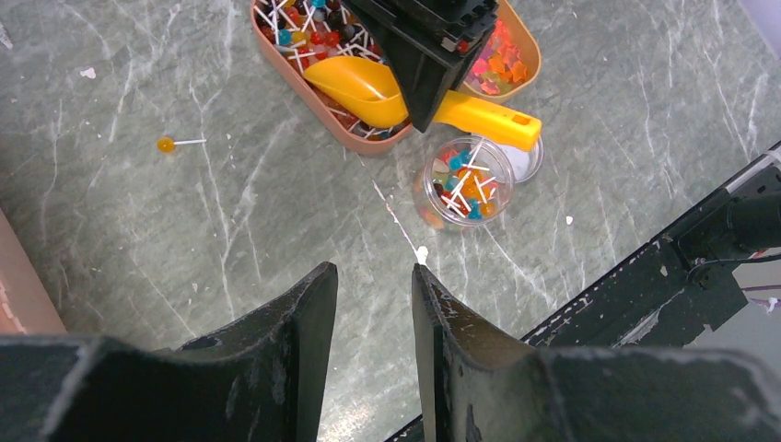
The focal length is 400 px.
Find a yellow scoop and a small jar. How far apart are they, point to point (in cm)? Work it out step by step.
Yellow scoop: pixel (354, 78), depth ≈ 34.9 cm
Small jar: pixel (462, 188), depth ≈ 37.0 cm
Difference in the image plane ≈ 13.7 cm
Depth difference = 37.0 − 34.9 = 2.1 cm
Distance = √(difference in the image plane² + depth difference²) = √(13.7² + 2.1²) = 13.9 cm
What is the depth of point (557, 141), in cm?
45.6
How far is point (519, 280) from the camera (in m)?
0.42
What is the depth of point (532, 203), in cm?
43.6
